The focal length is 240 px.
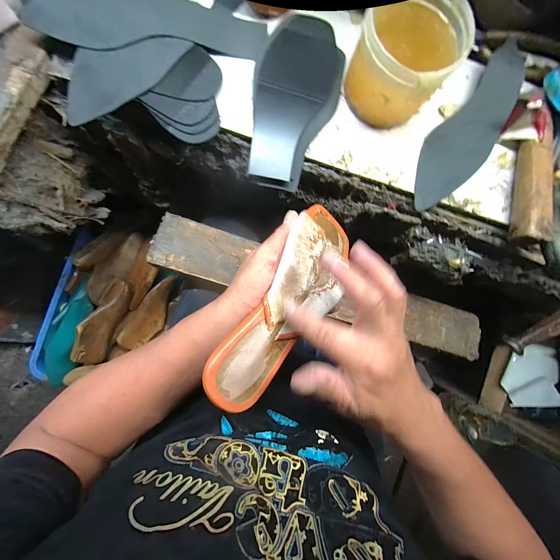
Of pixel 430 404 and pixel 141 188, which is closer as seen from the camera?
pixel 430 404

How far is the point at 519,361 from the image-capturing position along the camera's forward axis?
57.4 centimetres

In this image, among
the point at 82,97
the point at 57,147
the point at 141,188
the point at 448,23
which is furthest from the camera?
the point at 141,188

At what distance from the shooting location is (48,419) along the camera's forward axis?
0.235m

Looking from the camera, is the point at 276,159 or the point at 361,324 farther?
the point at 276,159

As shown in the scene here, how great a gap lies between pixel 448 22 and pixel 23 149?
0.514 meters

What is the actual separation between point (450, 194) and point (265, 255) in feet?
0.824

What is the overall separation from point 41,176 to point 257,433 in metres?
0.425

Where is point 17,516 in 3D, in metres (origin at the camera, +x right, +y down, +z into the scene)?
(-0.170, 0.153, 0.157)

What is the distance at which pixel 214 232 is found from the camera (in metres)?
0.403

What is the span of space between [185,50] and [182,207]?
0.236 meters

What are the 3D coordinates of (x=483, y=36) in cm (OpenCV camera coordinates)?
(26.4, -31.5, 31.2)

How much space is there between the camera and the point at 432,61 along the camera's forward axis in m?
0.270

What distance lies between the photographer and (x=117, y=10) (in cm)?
25.8

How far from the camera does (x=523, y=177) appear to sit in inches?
11.66

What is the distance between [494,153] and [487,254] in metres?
0.132

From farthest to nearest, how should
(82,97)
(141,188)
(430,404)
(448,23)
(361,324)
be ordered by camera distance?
1. (141,188)
2. (82,97)
3. (448,23)
4. (430,404)
5. (361,324)

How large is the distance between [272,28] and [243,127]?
12.9cm

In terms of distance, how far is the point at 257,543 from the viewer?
172 mm

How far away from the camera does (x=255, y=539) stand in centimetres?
17.3

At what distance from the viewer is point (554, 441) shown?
1.584ft

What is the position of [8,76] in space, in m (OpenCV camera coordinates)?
(-0.308, -0.231, 0.274)

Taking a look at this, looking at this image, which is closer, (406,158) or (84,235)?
(406,158)
